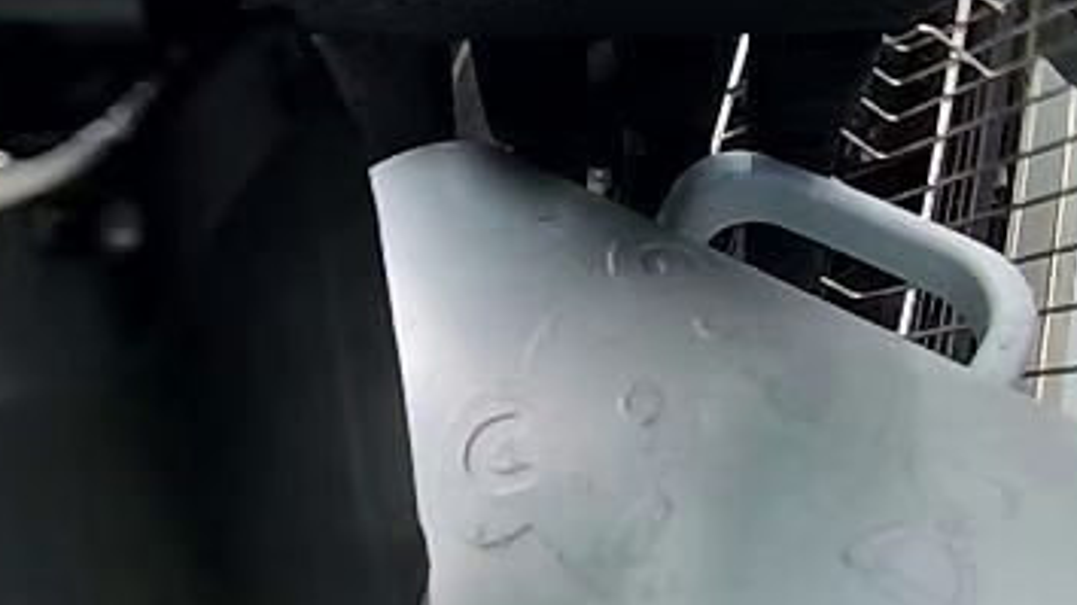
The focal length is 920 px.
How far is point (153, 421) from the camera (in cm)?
5.1
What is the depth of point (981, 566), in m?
0.08
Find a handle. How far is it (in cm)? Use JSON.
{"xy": [740, 186], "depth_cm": 12.5}
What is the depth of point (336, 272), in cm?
6.5
